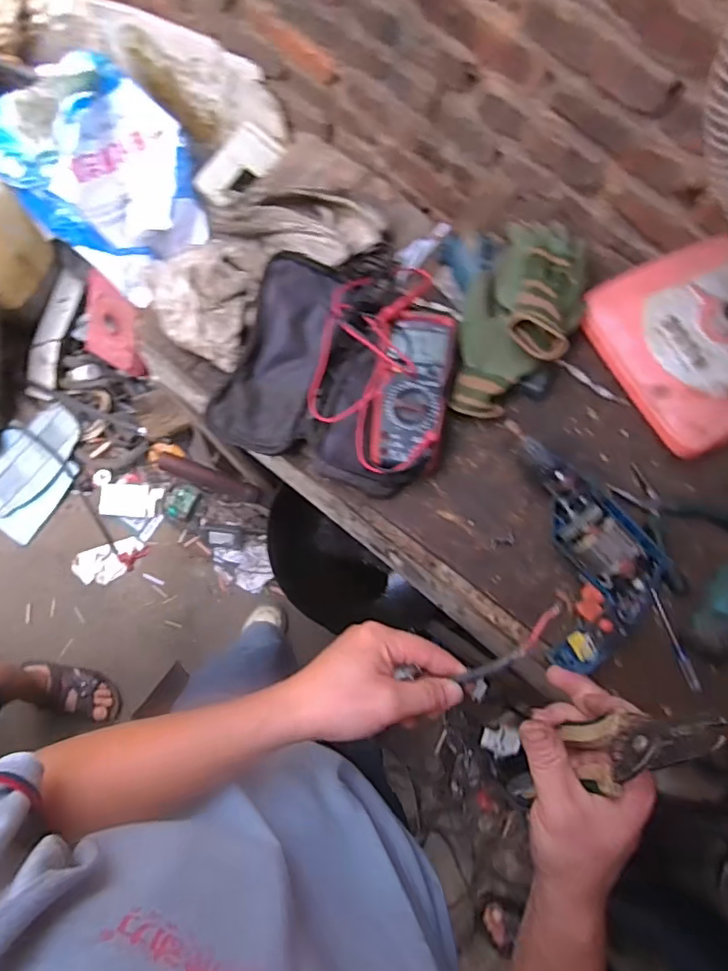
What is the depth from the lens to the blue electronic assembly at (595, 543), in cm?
62.6
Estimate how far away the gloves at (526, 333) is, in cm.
66.2
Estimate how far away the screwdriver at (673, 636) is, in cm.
63.0
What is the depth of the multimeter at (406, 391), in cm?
65.4
